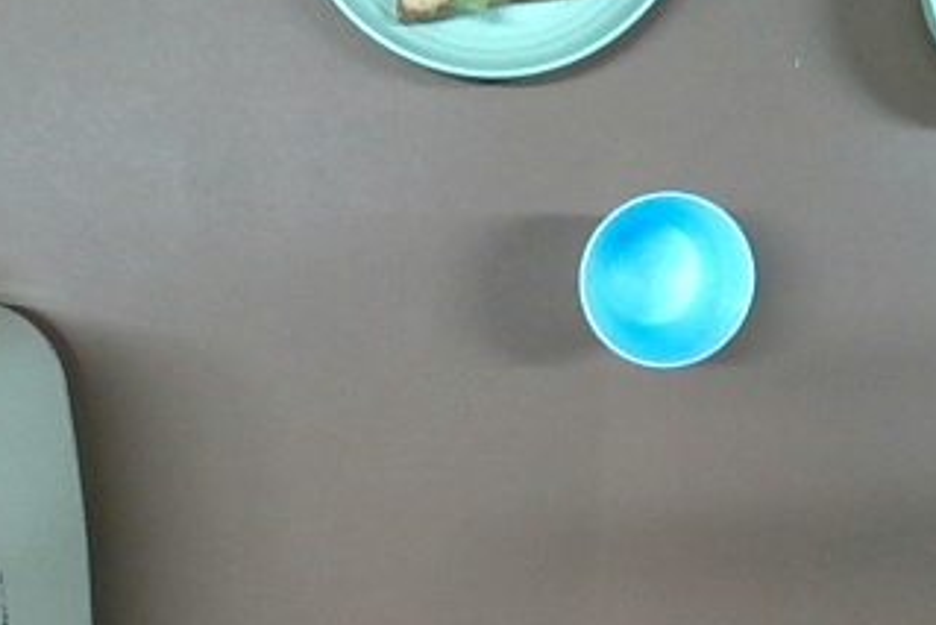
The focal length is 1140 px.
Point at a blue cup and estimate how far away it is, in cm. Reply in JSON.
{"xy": [664, 280], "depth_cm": 57.9}
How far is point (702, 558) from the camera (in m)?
0.61
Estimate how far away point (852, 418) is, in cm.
59.7
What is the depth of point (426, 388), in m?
0.60
